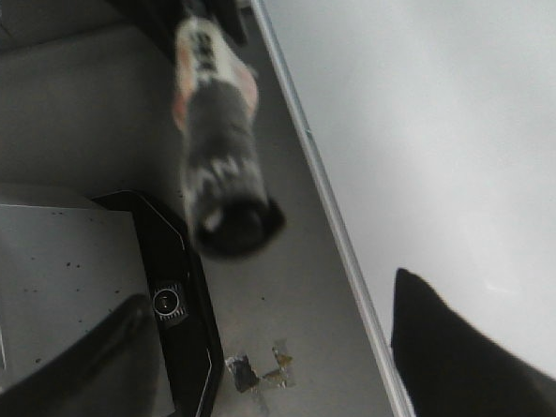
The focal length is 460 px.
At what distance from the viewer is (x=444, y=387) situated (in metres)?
0.089

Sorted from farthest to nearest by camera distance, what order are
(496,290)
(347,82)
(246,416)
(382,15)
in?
(246,416) > (347,82) > (382,15) > (496,290)

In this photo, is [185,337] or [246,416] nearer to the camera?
[185,337]

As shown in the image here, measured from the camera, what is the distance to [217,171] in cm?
10.3

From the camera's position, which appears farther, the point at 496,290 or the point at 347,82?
the point at 347,82

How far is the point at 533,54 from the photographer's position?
27.9 centimetres

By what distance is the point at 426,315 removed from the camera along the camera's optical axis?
0.096 m

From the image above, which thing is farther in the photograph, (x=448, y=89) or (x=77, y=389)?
(x=448, y=89)

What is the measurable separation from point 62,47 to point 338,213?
1.073m

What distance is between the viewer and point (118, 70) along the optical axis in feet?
3.915

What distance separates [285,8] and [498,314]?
326 millimetres

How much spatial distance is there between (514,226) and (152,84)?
1065 mm

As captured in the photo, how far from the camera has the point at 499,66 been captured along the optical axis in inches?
11.61

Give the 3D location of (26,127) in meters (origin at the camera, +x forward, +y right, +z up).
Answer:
(1.138, -0.623, 0.200)

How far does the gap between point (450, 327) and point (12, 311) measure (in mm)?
570

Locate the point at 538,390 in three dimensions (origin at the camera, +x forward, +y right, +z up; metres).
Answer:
(0.070, 0.039, -0.027)

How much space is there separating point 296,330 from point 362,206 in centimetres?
73.1

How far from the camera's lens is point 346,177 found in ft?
1.351

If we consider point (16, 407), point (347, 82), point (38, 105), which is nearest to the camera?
point (16, 407)

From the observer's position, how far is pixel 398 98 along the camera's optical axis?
1.175ft

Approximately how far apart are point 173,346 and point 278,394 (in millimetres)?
282

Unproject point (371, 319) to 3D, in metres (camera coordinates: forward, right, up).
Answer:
(0.405, 0.081, -0.096)

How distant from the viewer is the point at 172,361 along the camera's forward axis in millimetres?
905
